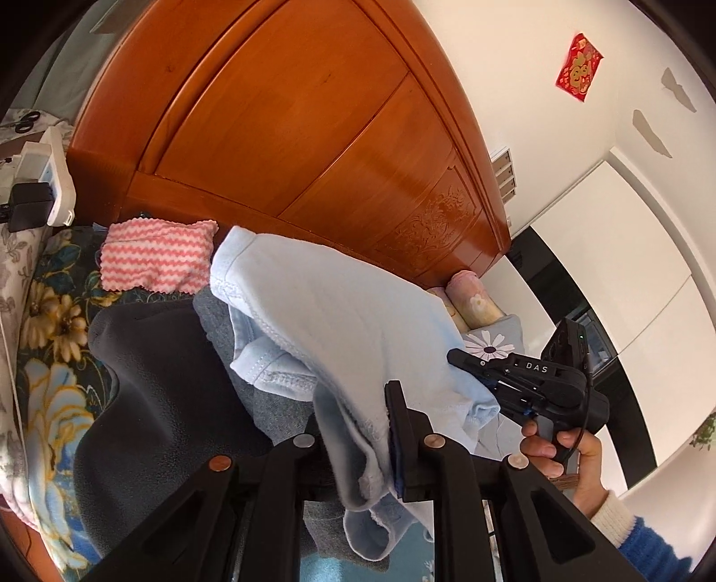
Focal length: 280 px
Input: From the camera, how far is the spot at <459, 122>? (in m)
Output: 0.52 metres
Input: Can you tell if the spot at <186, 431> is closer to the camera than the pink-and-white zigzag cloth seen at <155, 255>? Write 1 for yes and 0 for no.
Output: 1
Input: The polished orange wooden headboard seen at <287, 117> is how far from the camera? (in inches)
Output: 13 inches
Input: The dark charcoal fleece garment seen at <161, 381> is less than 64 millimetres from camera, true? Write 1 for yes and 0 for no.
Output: 0
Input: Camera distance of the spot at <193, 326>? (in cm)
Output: 16 centimetres
